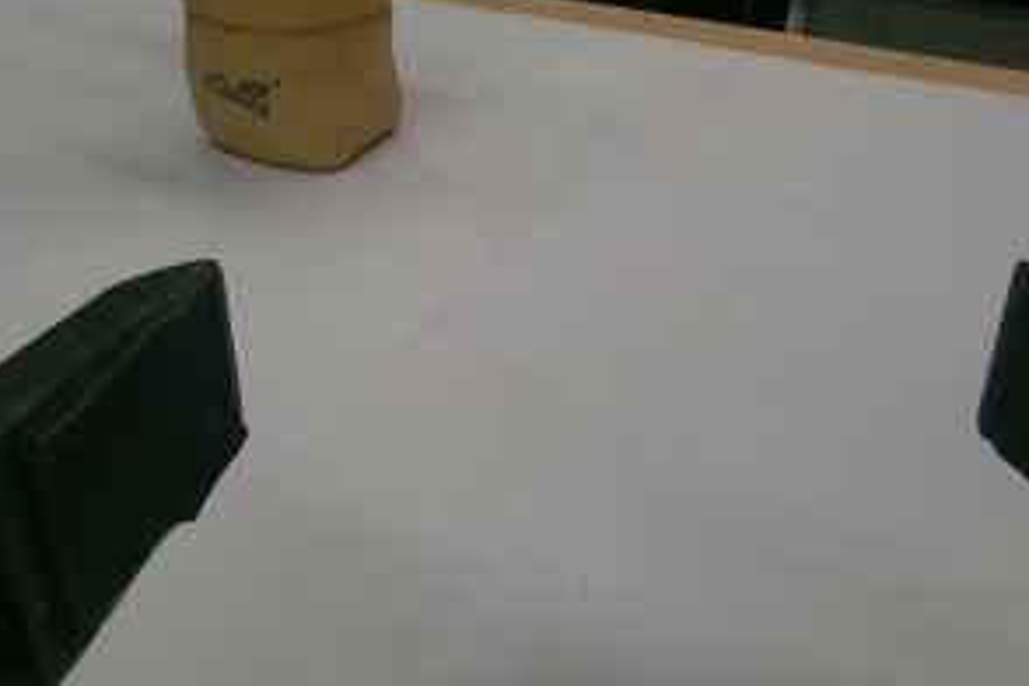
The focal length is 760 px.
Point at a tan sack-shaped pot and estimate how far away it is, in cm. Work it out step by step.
Pixel: (292, 64)
Edge pixels: (186, 53), (389, 44)
Size in the image = sqrt((389 - 186)**2 + (53 - 44)**2) = 203 px
Real size ~ 7.7 cm
Distance = focal length * real size / size in the image = 760 * 7.7 / 203 = 28.8 cm
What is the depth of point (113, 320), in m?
0.07
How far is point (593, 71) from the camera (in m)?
0.39
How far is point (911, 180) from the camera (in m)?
0.30
